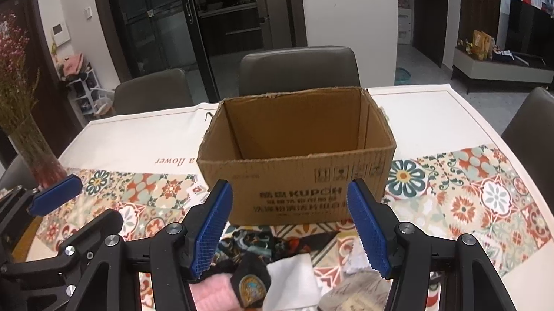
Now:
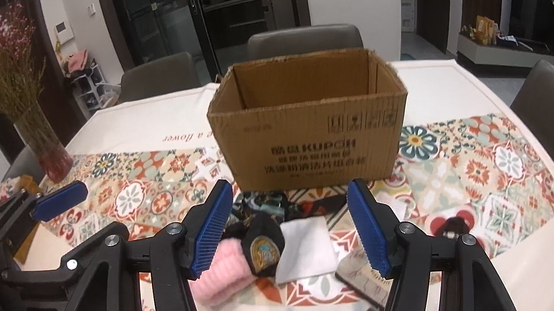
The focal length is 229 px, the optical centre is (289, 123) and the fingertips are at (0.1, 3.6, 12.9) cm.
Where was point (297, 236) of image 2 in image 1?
[283, 273]
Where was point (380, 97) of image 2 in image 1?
[368, 152]
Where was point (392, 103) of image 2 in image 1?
[380, 157]
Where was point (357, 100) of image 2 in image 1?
[345, 155]
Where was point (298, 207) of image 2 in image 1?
[285, 245]
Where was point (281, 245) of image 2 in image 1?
[267, 282]
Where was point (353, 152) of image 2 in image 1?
[339, 197]
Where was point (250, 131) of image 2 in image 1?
[239, 178]
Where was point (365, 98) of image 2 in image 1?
[353, 153]
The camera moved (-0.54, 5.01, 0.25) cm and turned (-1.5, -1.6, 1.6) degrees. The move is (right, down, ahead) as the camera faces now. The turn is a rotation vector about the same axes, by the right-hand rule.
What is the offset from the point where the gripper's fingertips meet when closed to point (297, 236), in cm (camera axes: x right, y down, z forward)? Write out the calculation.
Same point in image 1: (283, 273)
Lens distortion: too large to triangulate
Estimated depth ≈ 23.7 cm
Right of the camera ≈ 0.9 cm
Down from the camera ≈ 12.9 cm
From the fingertips = (right, down, depth) − fingertips = (0.9, 12.9, 23.7) − (0.1, 3.6, 12.9) = (0.8, 9.3, 10.8) cm
If I closed now, would that point be between the fingertips? no
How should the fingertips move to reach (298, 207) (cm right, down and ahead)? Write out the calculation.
Same point in image 1: (285, 245)
Lens distortion: too large to triangulate
Estimated depth ≈ 28.1 cm
Right of the camera ≈ 1.2 cm
Down from the camera ≈ 10.9 cm
From the fingertips = (right, down, depth) − fingertips = (1.2, 10.9, 28.1) − (0.1, 3.6, 12.9) = (1.1, 7.3, 15.2) cm
If I closed now, would that point be between the fingertips? no
